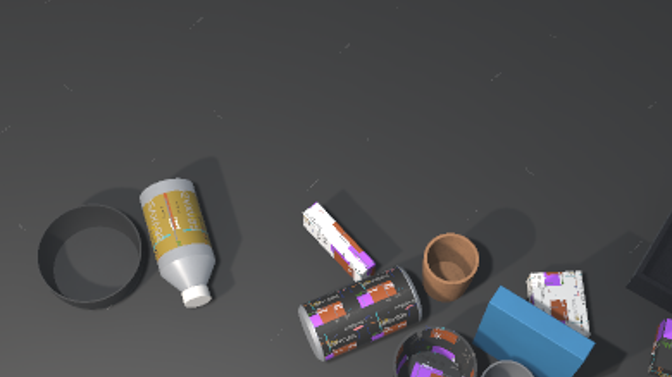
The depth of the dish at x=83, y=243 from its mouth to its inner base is 4.4 cm.
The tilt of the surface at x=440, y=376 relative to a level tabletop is 0°.
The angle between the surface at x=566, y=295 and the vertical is 90°.
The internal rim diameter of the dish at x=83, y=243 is 11.4 cm.
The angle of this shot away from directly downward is 25°.
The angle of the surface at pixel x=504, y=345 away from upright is 0°.
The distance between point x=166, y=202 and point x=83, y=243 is 12.1 cm.
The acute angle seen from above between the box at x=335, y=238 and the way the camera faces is 41°.
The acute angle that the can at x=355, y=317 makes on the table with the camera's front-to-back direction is 66°.
